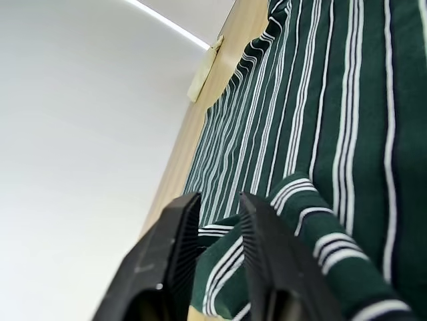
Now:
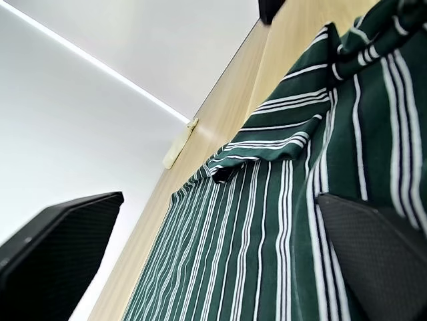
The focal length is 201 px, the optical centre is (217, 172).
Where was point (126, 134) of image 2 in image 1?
[146, 68]
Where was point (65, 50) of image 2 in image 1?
out of view
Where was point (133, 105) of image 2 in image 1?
[148, 34]
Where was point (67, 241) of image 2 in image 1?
on the gripper
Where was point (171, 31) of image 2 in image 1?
out of view
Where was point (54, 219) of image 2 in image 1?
on the gripper
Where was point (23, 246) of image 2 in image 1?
on the gripper
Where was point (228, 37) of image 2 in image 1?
out of view
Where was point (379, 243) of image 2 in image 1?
on the gripper
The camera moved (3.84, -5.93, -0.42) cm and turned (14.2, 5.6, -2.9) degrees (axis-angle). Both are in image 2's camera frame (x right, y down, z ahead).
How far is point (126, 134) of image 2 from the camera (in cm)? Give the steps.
Match in image 1: (146, 68)
Lens distortion: small
Without the rotation = (146, 68) rotated by (-14.2, -5.6, 2.9) degrees = (135, 119)
Parallax in y = 119 - 134 = -15 px
Pixels from centre = 119 - 172 = -53 px
Depth = (focal length · move down - pixels from centre · move ahead) / parallax = (201 · (-5.93) - (-53) · (-0.42)) / (-15) = (-1191.93 - 22.26) / (-15) = -1214.19 / (-15) = 80.9 cm
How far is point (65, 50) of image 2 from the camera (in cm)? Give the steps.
Match in image 1: out of view, so can't triangulate
Depth ≈ 80.1 cm
